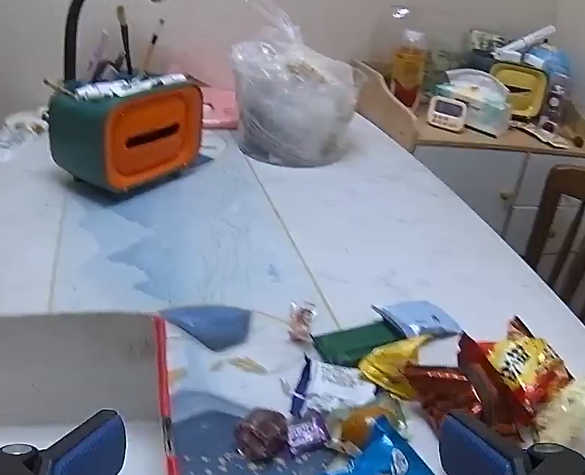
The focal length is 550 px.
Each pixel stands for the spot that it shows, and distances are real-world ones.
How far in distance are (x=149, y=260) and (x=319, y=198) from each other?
0.291 meters

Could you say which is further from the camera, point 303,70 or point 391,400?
point 303,70

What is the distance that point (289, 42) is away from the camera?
35.56 inches

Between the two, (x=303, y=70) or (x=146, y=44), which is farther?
(x=146, y=44)

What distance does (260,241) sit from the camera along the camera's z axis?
0.681 meters

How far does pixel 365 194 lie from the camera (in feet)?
2.751

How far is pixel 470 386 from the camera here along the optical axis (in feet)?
1.364

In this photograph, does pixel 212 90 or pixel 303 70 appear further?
pixel 212 90

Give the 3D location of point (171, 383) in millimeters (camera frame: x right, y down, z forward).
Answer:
(-105, 126, 455)

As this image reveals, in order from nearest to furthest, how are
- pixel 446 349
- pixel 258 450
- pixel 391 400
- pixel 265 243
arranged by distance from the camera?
1. pixel 258 450
2. pixel 391 400
3. pixel 446 349
4. pixel 265 243

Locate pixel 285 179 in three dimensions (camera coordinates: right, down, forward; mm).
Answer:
(-11, -90, 851)

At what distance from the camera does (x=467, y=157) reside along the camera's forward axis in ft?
3.522

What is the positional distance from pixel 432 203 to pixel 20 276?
60.5 centimetres

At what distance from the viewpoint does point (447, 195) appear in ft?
2.858

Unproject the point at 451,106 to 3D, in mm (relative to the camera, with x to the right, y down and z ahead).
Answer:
(331, -278, 1086)

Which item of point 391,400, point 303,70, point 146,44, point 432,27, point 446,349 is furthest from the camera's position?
point 432,27

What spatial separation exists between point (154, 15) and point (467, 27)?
76.7cm

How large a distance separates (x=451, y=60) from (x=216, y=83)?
0.563 metres

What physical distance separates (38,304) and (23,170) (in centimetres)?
37.0

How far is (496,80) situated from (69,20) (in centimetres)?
86.5

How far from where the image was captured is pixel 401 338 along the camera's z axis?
52.6cm

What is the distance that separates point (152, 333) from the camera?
0.375 meters

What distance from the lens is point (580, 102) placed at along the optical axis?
1.295 meters
